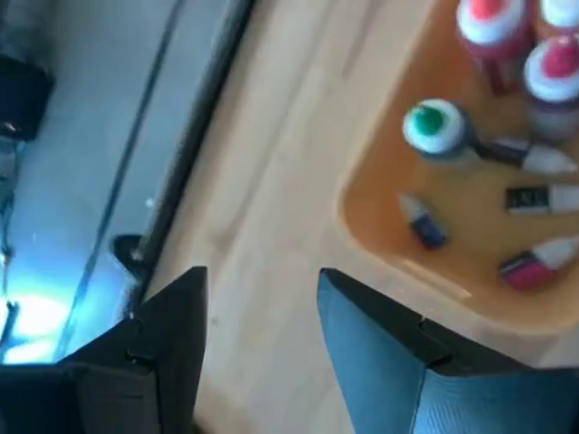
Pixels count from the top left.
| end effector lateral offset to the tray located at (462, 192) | Right by 16 centimeters |
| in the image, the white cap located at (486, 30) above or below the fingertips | Above |
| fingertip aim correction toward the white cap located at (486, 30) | Right by 12 centimeters, then up by 8 centimeters |
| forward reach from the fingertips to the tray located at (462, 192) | 18 centimeters |
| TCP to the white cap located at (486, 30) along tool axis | 13 centimeters |
